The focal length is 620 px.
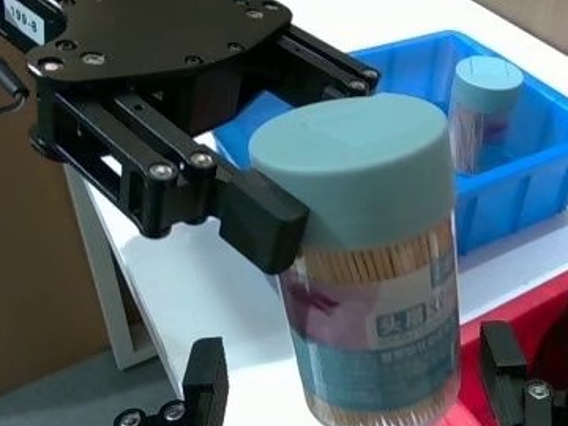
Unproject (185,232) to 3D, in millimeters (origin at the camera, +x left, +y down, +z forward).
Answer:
(66, 13, 434)

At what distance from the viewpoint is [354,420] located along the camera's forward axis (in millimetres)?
166

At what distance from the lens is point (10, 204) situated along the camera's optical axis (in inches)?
33.38

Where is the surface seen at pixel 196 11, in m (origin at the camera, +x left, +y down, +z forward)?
(0.026, -0.060, 0.183)

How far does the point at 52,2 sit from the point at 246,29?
0.05m

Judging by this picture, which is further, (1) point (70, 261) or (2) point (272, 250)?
(1) point (70, 261)

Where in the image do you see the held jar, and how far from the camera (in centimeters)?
(369, 265), 14.0 centimeters

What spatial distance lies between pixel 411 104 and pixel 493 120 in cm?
31.0

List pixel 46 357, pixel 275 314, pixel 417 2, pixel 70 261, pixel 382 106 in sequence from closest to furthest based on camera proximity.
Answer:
pixel 382 106 → pixel 275 314 → pixel 417 2 → pixel 70 261 → pixel 46 357

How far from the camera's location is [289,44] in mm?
192

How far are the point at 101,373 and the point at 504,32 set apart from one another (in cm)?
83.3

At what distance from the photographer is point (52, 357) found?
1076 millimetres

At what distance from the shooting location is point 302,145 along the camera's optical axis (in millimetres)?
144

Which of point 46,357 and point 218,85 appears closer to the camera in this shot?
point 218,85

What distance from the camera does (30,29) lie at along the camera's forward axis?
0.18m

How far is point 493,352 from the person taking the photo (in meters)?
0.16

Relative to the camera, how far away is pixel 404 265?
5.56 inches
